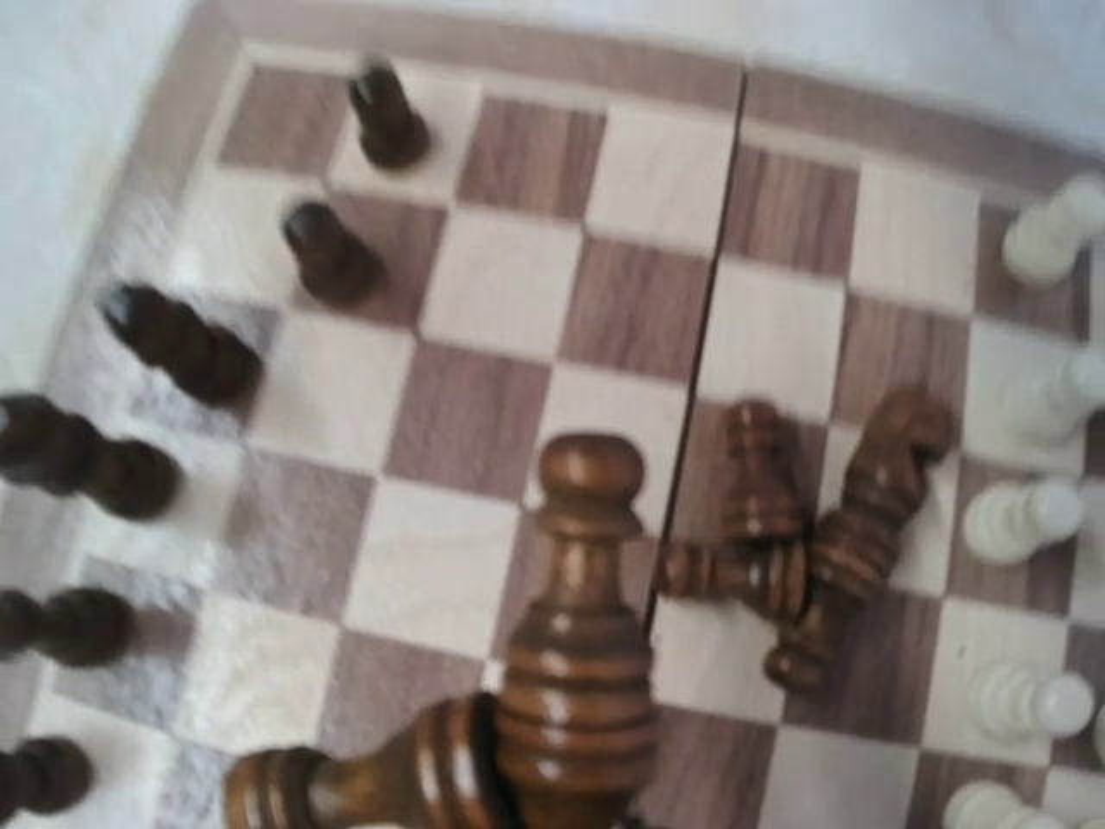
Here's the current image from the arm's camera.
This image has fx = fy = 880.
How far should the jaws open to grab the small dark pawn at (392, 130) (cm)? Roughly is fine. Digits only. 1
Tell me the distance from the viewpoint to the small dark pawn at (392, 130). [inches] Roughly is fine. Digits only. 7
